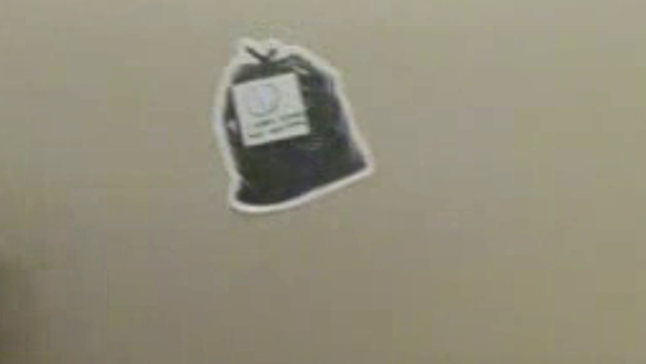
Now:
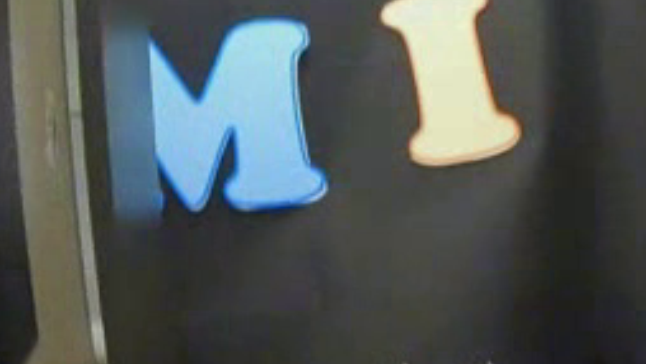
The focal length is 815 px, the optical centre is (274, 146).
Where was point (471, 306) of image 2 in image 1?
out of view
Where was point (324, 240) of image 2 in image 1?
out of view
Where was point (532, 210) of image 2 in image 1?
out of view
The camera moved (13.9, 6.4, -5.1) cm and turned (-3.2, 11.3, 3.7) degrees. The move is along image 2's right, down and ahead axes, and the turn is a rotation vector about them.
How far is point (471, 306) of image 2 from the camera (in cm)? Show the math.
Same point in image 1: out of view, so can't triangulate
Depth ≈ 102.3 cm
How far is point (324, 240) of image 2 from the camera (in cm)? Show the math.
Same point in image 1: out of view, so can't triangulate
Depth ≈ 101.6 cm
